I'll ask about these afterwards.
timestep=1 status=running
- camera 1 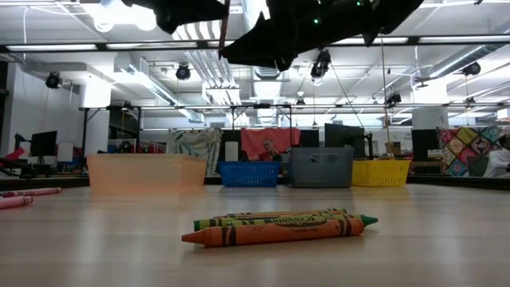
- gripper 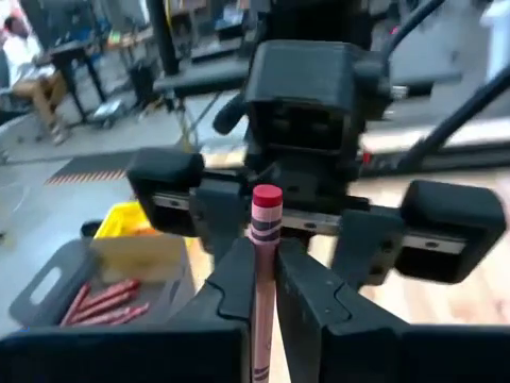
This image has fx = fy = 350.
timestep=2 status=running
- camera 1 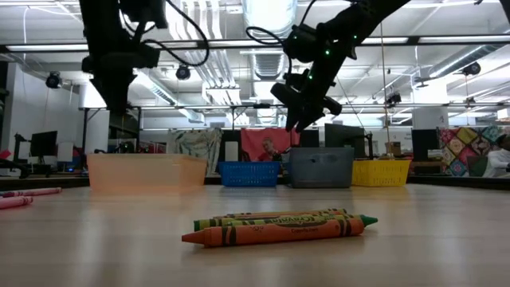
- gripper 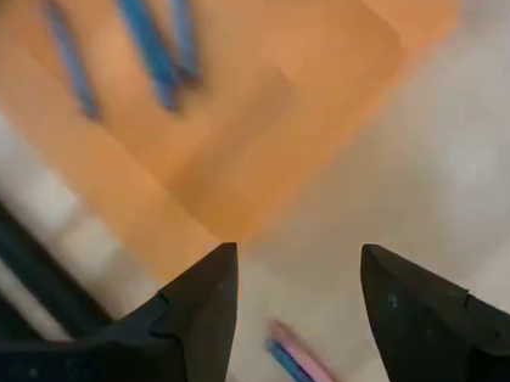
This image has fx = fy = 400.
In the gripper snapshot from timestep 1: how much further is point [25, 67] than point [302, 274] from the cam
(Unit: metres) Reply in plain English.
Roughly 3.961m.

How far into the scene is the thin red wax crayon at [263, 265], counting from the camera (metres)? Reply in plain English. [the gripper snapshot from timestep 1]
About 0.085m from the camera.

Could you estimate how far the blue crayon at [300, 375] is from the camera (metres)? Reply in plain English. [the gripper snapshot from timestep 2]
Approximately 0.249m.

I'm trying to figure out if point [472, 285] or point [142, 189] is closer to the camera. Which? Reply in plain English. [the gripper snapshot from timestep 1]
point [142, 189]

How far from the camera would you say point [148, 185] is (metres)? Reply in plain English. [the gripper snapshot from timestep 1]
The camera is 0.187m from point [148, 185].

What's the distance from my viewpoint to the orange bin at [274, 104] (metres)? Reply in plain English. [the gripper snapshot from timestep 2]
Depth: 0.239m.

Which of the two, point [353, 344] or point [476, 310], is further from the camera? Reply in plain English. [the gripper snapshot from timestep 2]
The more distant is point [353, 344].

